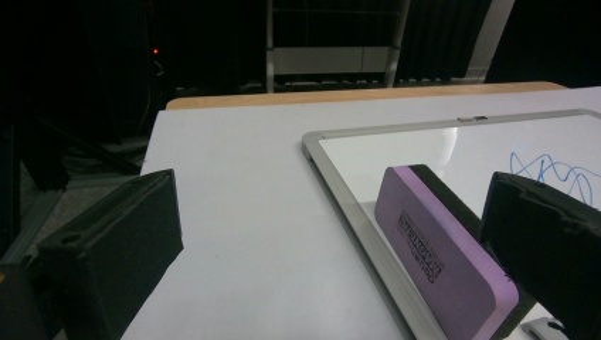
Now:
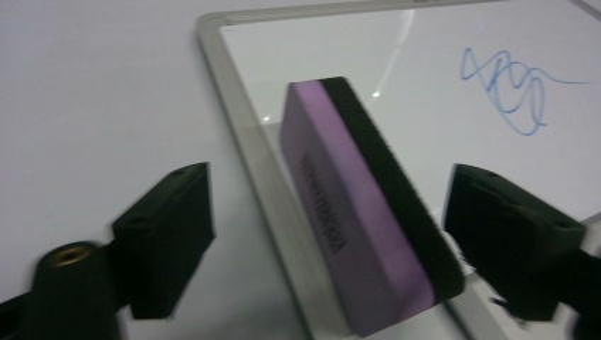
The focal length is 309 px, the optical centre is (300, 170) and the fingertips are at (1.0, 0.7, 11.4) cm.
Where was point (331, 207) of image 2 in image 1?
[427, 245]
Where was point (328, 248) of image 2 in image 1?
[426, 281]
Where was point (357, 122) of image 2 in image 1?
[440, 189]
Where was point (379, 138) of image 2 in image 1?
[457, 198]
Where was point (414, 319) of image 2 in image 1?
out of view
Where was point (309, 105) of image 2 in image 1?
[405, 179]
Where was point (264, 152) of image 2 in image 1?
[364, 220]
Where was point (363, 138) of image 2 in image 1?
[445, 198]
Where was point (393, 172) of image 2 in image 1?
[472, 218]
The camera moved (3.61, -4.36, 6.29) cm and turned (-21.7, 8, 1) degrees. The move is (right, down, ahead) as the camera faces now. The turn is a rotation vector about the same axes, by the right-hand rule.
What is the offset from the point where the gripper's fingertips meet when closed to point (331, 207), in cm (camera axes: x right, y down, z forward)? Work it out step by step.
In image 1: (427, 245)
Lens distortion: small
Without the rotation = (427, 245) rotated by (21.7, -8, -1) degrees = (377, 124)
Parallax in y = 124 - 207 = -83 px
Pixels from centre = 124 - 170 = -46 px
Depth = (focal length × move down - pixels from centre × move ahead) / parallax = (309 × (-4.36) - (-46) × 6.29) / (-83) = (-1347.24 - (-289.34)) / (-83) = -1057.9 / (-83) = 12.7 cm
Right of the camera = (x - centre x) × depth / focal length = (331 - 300) × 12.7 / 309 = 1.3 cm
Down from the camera = (y - centre y) × depth / focal length = (207 - 170) × 12.7 / 309 = 1.5 cm
Offset = (right, down, depth) - fingertips = (1.3, 1.5, 12.7) - (1.0, 0.7, 11.4) = (0.3, 0.8, 1.3) cm
Between the fingers? maybe
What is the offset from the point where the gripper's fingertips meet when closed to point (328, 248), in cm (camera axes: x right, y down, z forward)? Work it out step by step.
In image 1: (426, 281)
Lens distortion: small
Without the rotation = (426, 281) rotated by (21.7, -8, -1) degrees = (373, 156)
Parallax in y = 156 - 248 = -92 px
Pixels from centre = 156 - 170 = -14 px
Depth = (focal length × move down - pixels from centre × move ahead) / parallax = (309 × (-4.36) - (-14) × 6.29) / (-92) = (-1347.24 - (-88.06)) / (-92) = -1259.18 / (-92) = 13.7 cm
Right of the camera = (x - centre x) × depth / focal length = (328 - 300) × 13.7 / 309 = 1.2 cm
Down from the camera = (y - centre y) × depth / focal length = (248 - 170) × 13.7 / 309 = 3.5 cm
Offset = (right, down, depth) - fingertips = (1.2, 3.5, 13.7) - (1.0, 0.7, 11.4) = (0.2, 2.8, 2.3) cm
Between the fingers? no
